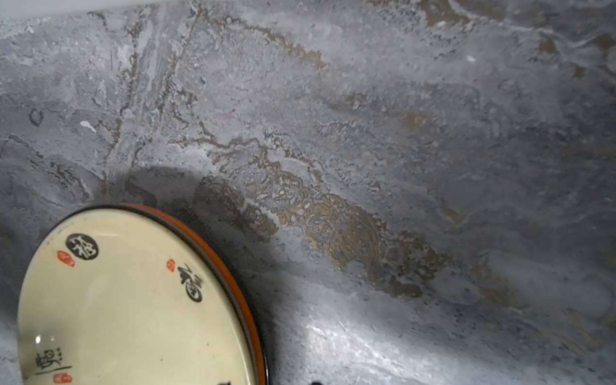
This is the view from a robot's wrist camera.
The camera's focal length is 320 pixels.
How far away does pixel (x=92, y=33) sit from the point where this was shot (millimetres)? -> Somewhere near 188 mm.
How far does the camera sit from pixel (x=202, y=334) (millimetres)? -> It's 146 mm away.
Straight-line distance, pixel (x=92, y=33) to pixel (x=10, y=92) (millimetres)? -> Straight line: 89 mm.
Pick the farther one: pixel (x=10, y=92) or pixel (x=106, y=328). -> Farther: pixel (x=10, y=92)
Quick one: depth of pixel (x=450, y=350) (millimetres)? -> Pixel (x=450, y=350) sits about 136 mm away.
Compute the depth of pixel (x=452, y=55) in camera coordinates. Measure in millimetres. -> Estimated at 136 mm.
